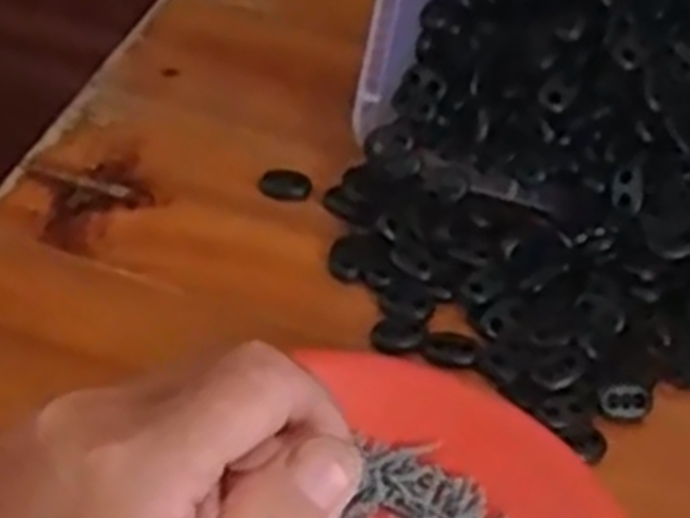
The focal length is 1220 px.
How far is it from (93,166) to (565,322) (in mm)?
214

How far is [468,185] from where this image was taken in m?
0.51

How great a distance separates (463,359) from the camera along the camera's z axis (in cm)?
46.7

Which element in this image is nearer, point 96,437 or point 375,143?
point 96,437

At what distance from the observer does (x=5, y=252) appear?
1.606 feet

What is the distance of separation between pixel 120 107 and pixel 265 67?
0.08m

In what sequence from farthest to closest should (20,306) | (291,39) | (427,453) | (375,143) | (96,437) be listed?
(291,39) → (375,143) → (20,306) → (427,453) → (96,437)

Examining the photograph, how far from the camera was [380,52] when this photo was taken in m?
0.50

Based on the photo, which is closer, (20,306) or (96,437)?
(96,437)

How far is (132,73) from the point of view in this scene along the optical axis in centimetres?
57.2

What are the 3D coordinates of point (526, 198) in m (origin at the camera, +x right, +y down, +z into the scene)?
(0.076, -0.025, 0.511)

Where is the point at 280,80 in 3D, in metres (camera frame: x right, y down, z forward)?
(-0.032, -0.086, 0.592)

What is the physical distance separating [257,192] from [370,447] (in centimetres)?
14.9

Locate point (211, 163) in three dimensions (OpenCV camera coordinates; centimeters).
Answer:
(-5.9, -4.2, 53.7)

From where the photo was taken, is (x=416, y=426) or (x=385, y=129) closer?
(x=416, y=426)

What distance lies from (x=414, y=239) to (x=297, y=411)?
22.4 cm

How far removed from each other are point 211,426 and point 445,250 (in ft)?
0.80

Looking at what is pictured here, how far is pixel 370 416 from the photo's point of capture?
42.9 centimetres

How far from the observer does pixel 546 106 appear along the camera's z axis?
493 mm

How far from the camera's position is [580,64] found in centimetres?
49.8

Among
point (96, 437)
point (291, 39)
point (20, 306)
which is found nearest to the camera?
point (96, 437)

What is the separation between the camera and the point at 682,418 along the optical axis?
45.6cm
